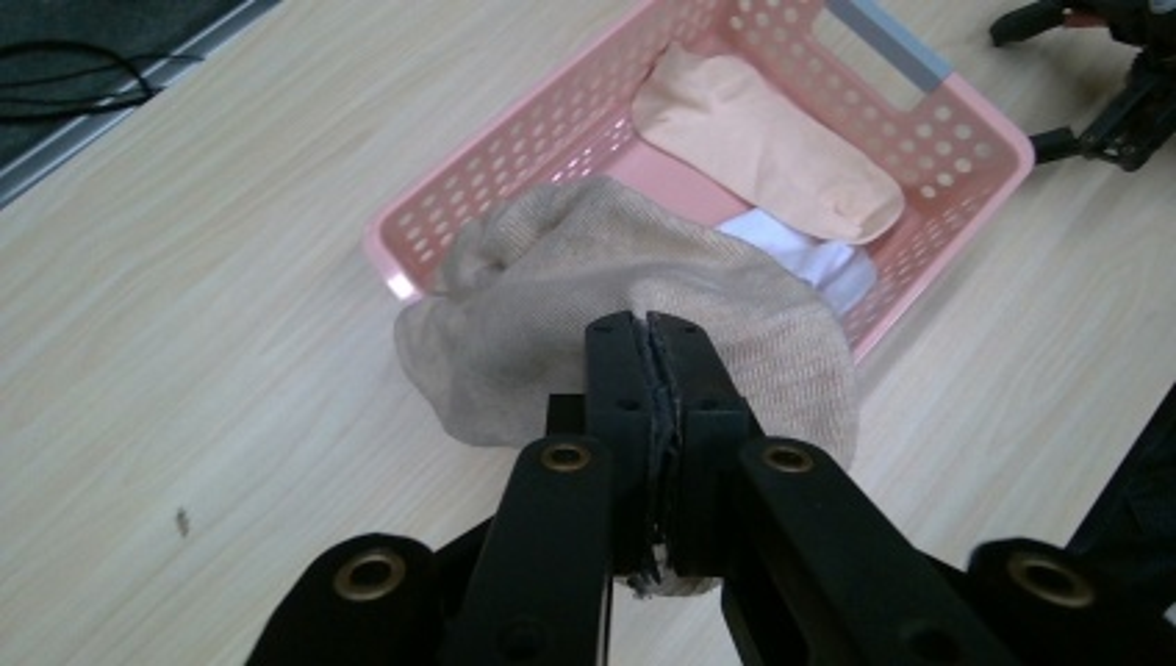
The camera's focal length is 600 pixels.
### One statement says the peach sock @ <769, 137> is right of the image centre; another says it is left. Which should be rejected, the second or the first?
the second

### Would the lens need a longer focus distance for the peach sock @ <769, 137> than for the beige sock @ <611, 303>?
yes

